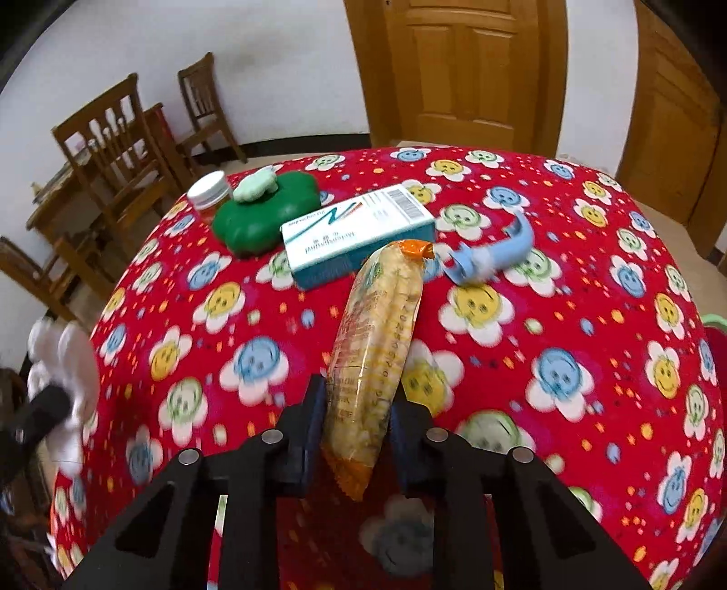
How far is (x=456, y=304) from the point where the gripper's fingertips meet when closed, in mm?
66

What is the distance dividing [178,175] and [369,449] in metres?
1.48

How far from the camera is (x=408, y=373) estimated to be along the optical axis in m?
0.13

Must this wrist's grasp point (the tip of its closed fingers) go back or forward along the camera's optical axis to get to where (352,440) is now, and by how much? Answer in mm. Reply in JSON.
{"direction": "back", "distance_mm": 44}

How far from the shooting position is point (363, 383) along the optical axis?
0.294 ft

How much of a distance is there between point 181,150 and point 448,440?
1.88 m

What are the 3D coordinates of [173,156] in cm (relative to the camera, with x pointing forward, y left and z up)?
(99.0, 88.9, 74.7)

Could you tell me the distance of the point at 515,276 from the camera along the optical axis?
14.5 centimetres

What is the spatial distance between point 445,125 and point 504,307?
1.59 metres

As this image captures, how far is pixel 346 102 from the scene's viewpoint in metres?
1.20

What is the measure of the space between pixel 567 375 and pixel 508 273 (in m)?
0.07

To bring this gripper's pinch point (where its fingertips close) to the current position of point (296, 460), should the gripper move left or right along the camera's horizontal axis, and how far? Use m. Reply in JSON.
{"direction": "left", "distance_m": 0.018}

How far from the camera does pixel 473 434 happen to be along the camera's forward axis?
0.339 ft

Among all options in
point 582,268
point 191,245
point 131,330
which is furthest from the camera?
point 191,245

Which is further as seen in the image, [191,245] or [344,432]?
[191,245]

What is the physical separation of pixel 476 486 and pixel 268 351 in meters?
0.12

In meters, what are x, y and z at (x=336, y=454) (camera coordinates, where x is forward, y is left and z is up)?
(0.087, 0.007, -0.050)

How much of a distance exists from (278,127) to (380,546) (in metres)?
1.94

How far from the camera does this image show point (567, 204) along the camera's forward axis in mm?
177

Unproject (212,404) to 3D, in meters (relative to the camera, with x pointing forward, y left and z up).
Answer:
(0.133, 0.079, -0.051)

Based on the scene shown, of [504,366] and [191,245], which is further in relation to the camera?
[191,245]

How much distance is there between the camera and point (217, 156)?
175.9cm

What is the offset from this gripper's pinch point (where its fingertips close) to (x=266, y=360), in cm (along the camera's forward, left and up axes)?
(1.4, 5.0, 1.0)

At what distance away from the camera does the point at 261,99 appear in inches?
50.78

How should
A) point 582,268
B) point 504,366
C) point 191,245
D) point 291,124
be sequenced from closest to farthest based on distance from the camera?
point 504,366 → point 582,268 → point 191,245 → point 291,124

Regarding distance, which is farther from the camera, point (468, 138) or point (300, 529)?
point (468, 138)

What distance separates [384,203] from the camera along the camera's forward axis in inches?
6.64
